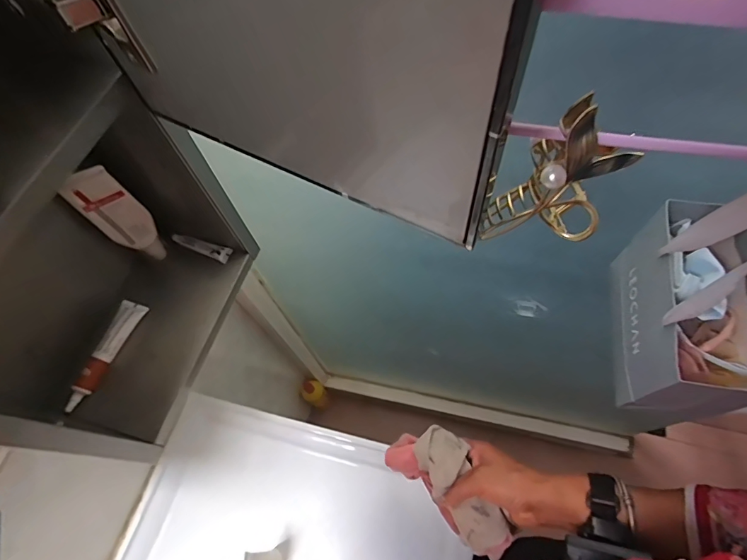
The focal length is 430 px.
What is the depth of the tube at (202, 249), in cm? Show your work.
Edge pixels: (172, 235), (229, 256)
True size ≈ 7.2 cm
Size in pixels = √((229 - 172)² + (256 - 235)²) = 61 px
Distance from the camera = focal length × true size / size in pixels = 430 × 7.2 / 61 = 50.8 cm
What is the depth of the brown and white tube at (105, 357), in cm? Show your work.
Edge pixels: (137, 304), (64, 412)
True size ≈ 13.5 cm
Size in pixels = √((137 - 64)² + (412 - 304)²) = 130 px
Distance from the camera = focal length × true size / size in pixels = 430 × 13.5 / 130 = 44.7 cm
